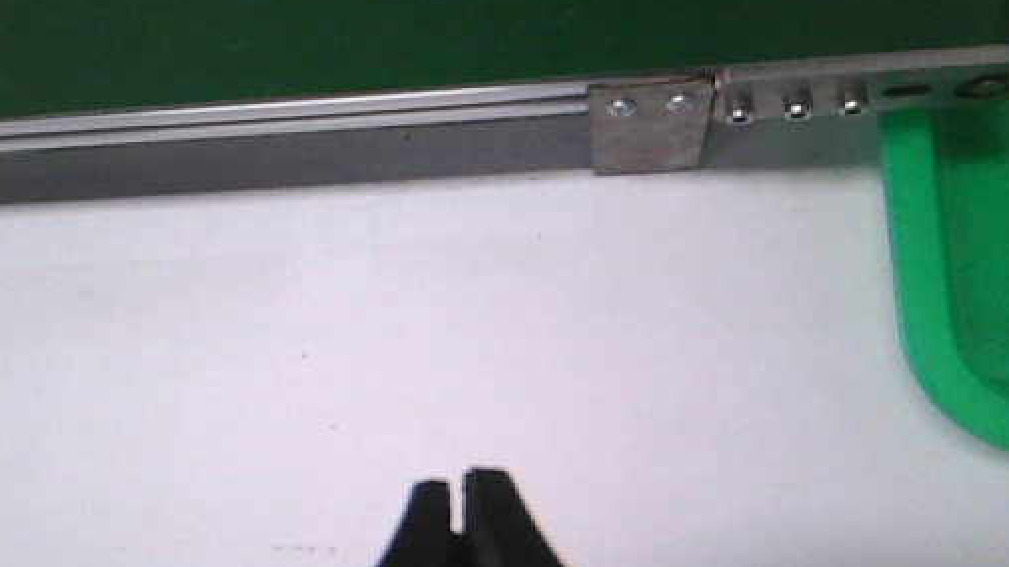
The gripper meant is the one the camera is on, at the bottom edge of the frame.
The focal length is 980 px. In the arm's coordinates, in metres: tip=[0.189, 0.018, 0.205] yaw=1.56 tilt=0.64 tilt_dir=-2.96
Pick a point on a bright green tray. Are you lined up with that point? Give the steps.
Bright green tray: pixel (992, 186)
Where the gripper would land if lowered straight down: (568, 553)
Offset right in the picture ≈ 0.135 m
Offset up in the picture ≈ 0.107 m
Picture right, in the arm's axes = (cos(yaw), sin(yaw)) = (cos(1.56), sin(1.56)) = (0.011, 1.000)
Picture up, in the arm's axes = (-sin(yaw), cos(yaw)) = (-1.000, 0.011)
Move = offset right × picture right + offset up × picture up = 0.135 × (0.011, 1.000) + 0.107 × (-1.000, 0.011) = (-0.106, 0.136) m
Target = tip + move = (0.189, 0.018) + (-0.106, 0.136) = (0.083, 0.154) m
Distance to move = √((-0.106)² + 0.136²) = 0.172 m
Lined up (within 0.02 m)? 0.172 ≥ 0.02, so no
